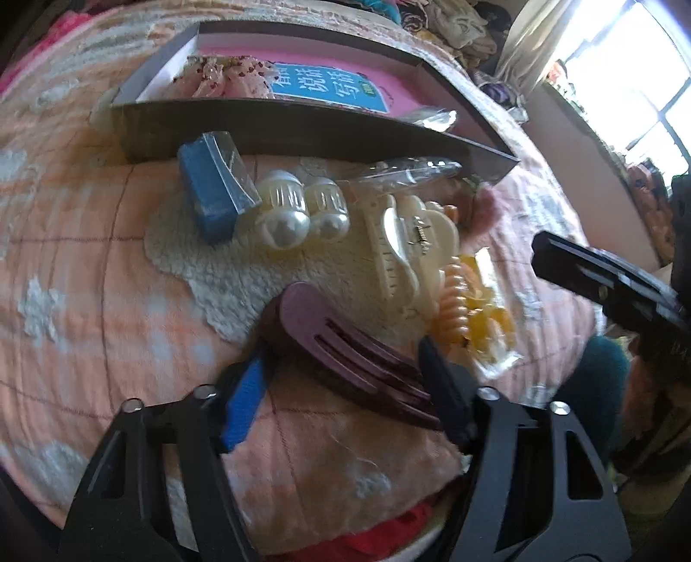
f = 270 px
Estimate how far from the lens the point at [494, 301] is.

Around 0.150 metres

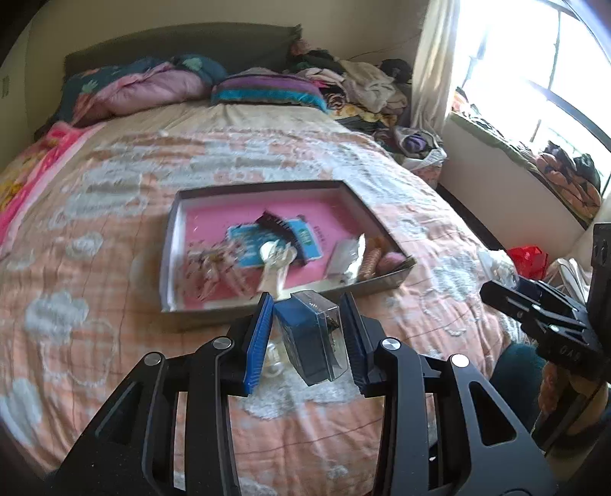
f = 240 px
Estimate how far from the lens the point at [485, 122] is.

Around 1.233 metres

